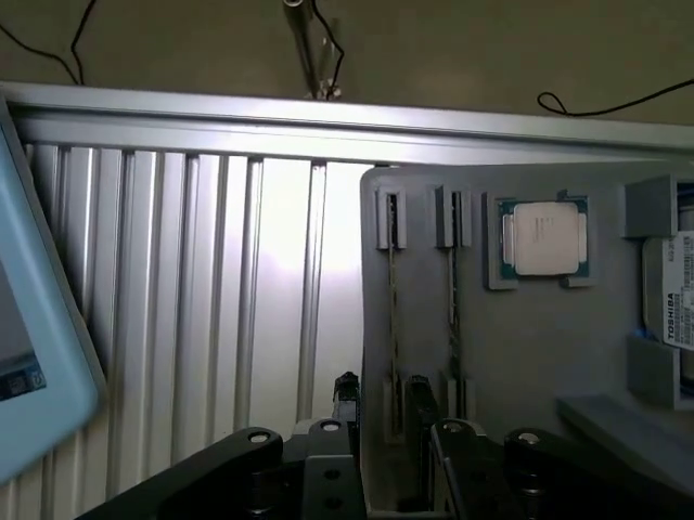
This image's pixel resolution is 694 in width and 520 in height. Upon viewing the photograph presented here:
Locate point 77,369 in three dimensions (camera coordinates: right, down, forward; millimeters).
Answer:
(-144, 56, 226)

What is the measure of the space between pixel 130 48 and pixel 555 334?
124.4 centimetres

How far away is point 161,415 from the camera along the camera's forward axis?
0.263 meters

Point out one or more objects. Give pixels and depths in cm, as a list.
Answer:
- hard drive [670, 303]: 22.7 cm
- grey holder [521, 358]: 25.6 cm
- processor chip [542, 237]: 24.2 cm

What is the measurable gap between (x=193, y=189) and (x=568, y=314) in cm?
24.1

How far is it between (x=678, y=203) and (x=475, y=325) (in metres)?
0.124

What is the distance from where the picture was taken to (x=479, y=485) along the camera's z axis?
0.080m

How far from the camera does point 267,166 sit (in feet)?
0.859

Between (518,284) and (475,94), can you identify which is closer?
(518,284)

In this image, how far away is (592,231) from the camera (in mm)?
245

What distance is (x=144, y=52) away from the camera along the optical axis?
109.8cm

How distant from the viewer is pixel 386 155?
0.261 m

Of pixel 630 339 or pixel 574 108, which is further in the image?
pixel 574 108

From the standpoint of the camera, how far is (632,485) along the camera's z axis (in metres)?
0.079

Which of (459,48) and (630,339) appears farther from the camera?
(459,48)

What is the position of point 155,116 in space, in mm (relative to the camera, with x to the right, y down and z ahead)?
(-117, -91, 261)

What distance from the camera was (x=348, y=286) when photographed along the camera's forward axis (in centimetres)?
26.2

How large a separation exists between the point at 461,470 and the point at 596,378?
0.216 metres
